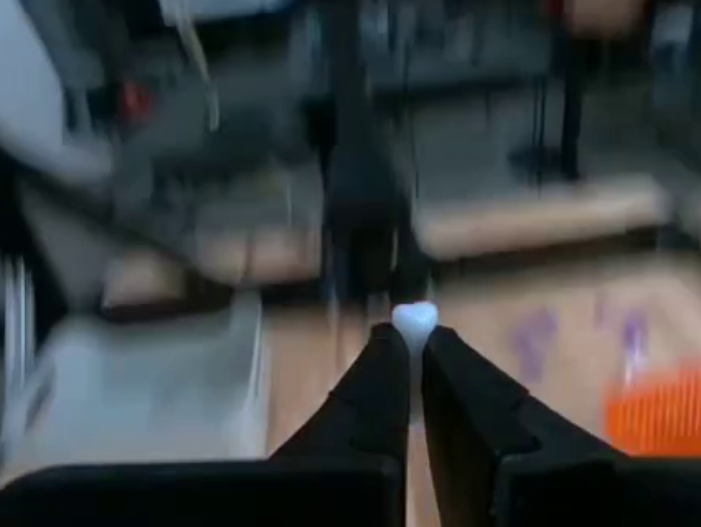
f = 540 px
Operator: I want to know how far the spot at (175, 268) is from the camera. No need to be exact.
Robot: 2 feet, roughly.
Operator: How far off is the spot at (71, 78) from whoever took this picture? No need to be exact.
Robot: Roughly 8 feet.
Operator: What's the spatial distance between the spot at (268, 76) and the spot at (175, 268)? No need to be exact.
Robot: Looks like 3 feet.
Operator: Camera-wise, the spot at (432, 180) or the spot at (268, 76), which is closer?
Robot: Looks like the spot at (268, 76).
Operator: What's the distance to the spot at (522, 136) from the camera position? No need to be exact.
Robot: It's roughly 10 feet from the lens.
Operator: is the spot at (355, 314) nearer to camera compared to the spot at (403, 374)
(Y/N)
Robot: N
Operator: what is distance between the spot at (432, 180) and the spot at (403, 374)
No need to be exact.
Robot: The distance is about 9 feet.
